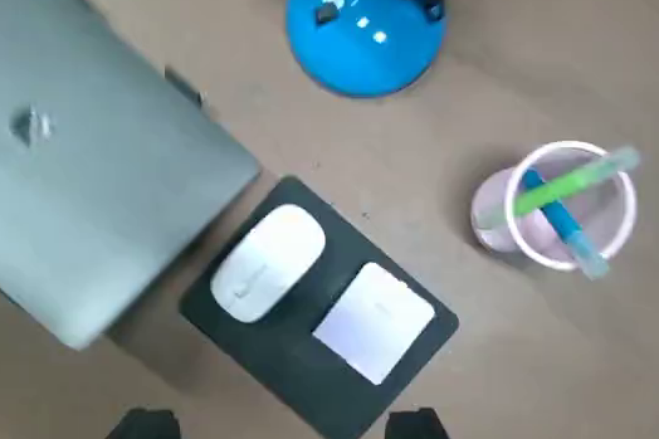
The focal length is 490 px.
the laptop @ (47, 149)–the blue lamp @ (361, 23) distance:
10 inches
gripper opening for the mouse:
2 inches
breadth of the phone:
3 inches
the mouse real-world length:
4 inches
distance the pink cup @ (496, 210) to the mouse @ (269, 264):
7 inches
